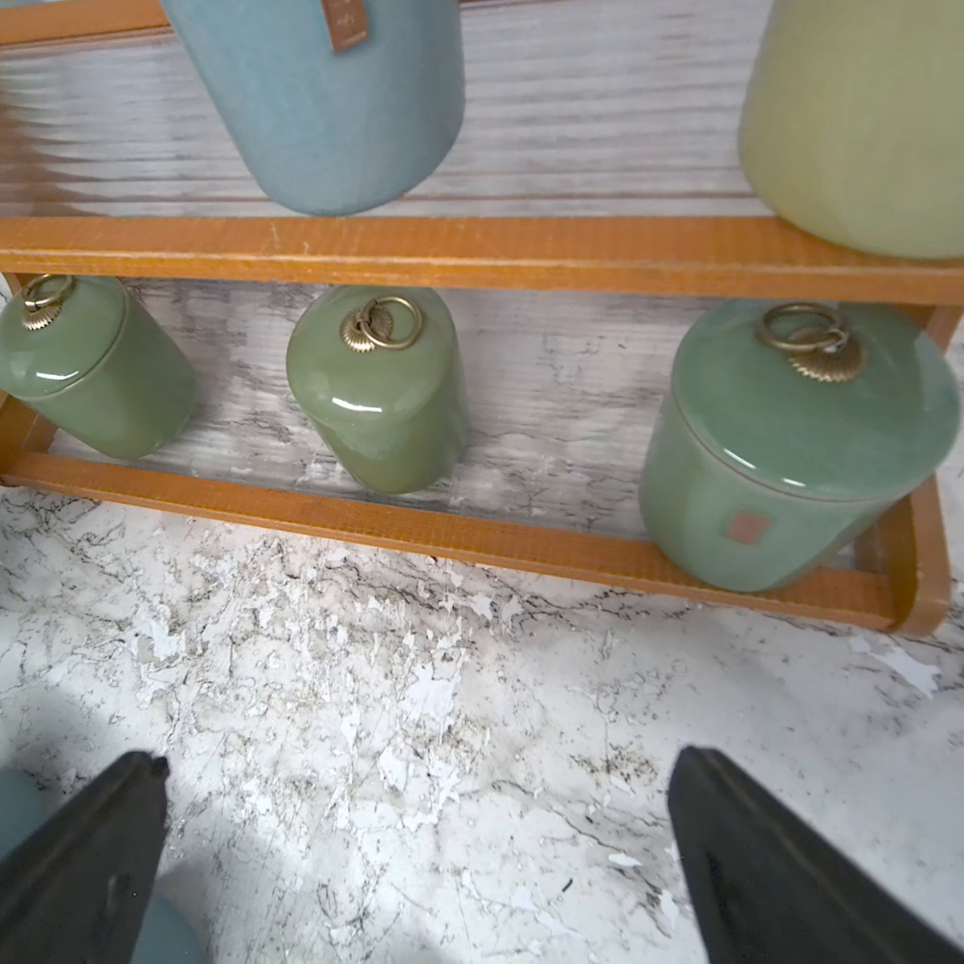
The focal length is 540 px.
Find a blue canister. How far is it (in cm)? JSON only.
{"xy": [345, 125], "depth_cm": 14.3}
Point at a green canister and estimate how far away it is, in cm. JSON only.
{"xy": [810, 406], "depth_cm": 16.2}
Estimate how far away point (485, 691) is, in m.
0.255
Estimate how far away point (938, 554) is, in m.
0.203
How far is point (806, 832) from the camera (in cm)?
7.2
